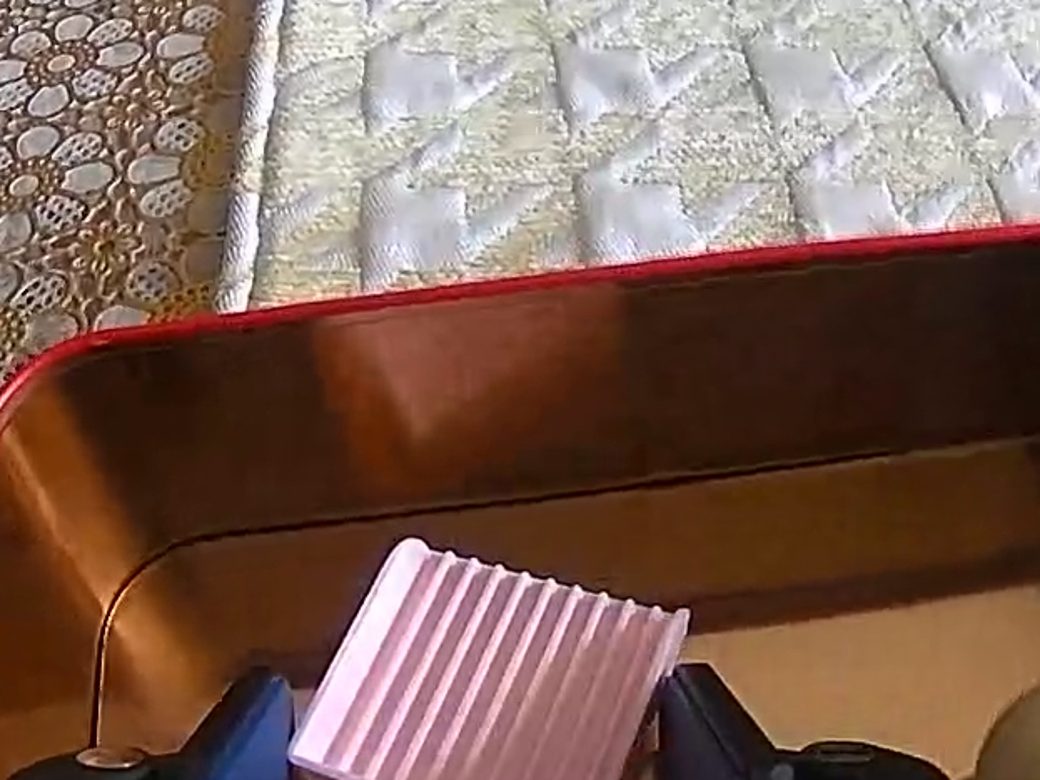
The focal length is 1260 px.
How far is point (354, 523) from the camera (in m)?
0.194
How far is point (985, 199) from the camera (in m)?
0.239
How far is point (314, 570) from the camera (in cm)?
19.3
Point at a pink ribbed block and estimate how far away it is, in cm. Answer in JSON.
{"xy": [484, 698], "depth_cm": 16.0}
